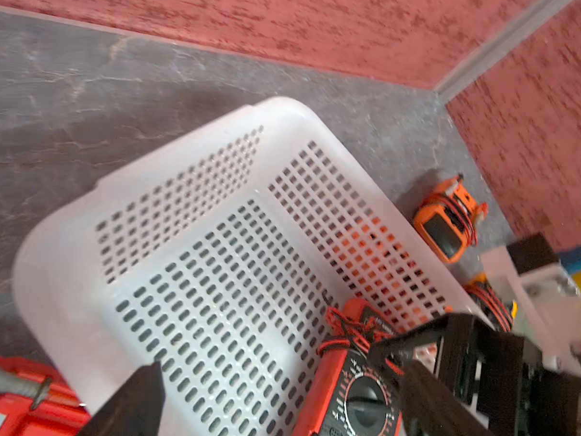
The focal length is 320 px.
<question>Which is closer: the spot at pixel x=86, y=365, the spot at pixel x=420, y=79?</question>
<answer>Closer: the spot at pixel x=86, y=365</answer>
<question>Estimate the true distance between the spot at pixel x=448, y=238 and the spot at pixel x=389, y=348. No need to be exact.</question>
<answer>Close to 27 cm.</answer>
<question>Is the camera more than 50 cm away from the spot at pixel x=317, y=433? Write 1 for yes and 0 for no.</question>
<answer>0</answer>
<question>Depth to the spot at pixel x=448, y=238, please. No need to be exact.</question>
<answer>I'd estimate 46 cm.</answer>
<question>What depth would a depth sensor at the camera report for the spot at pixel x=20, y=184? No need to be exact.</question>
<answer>It's roughly 26 cm from the lens.</answer>
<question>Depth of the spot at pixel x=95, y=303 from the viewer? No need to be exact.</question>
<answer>The spot at pixel x=95, y=303 sits about 25 cm away.</answer>
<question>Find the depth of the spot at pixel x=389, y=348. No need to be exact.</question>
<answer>Approximately 25 cm.</answer>
